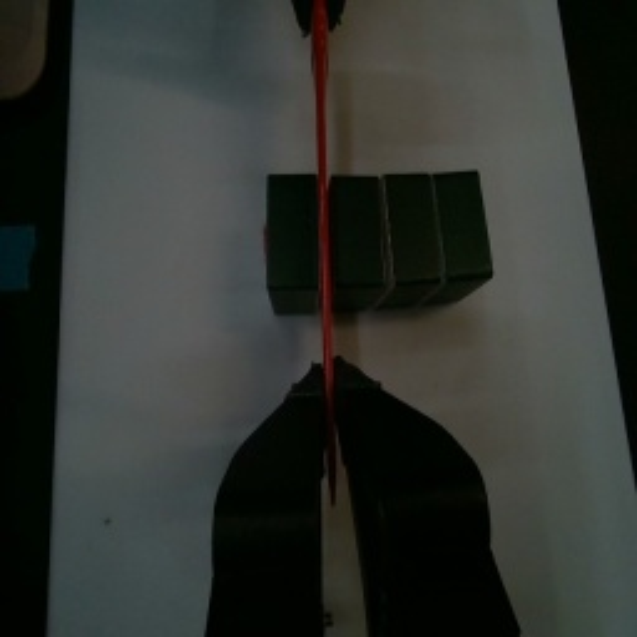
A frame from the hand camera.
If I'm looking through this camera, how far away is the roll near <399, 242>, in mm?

Roughly 135 mm from the viewpoint.

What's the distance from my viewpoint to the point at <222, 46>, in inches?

Roughly 7.1 in from the viewpoint.

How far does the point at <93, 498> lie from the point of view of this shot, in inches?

Depth: 5.6 in.

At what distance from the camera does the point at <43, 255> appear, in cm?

It's about 16.0 cm away.

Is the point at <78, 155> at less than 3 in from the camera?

No.

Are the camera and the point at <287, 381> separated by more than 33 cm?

No.

